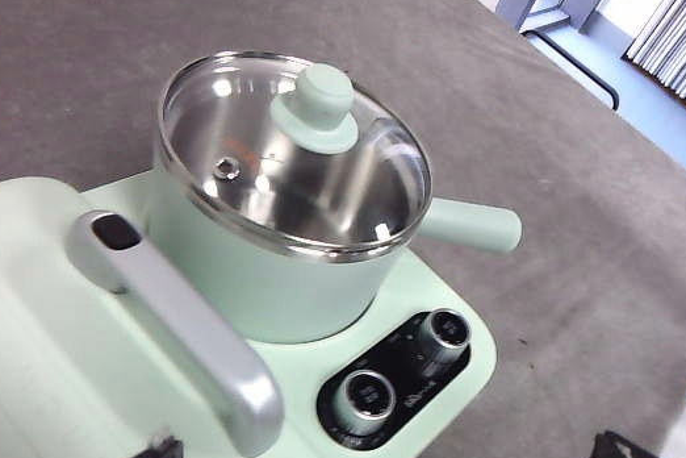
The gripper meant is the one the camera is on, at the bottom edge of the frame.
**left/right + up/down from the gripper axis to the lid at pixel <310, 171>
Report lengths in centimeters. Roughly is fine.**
The in-plane displacement from the gripper axis to the lid at pixel <310, 171> amounts to 4 centimeters to the left and 3 centimeters up.

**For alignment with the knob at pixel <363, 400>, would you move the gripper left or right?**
Left.

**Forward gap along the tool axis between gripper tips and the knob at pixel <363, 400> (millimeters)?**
The knob at pixel <363, 400> is 194 millimeters ahead.

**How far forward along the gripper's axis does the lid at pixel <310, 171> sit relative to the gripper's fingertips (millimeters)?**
About 221 millimeters.

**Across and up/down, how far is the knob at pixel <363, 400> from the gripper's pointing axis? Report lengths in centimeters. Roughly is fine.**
It's 2 centimeters to the left and 10 centimeters down in the gripper's frame.

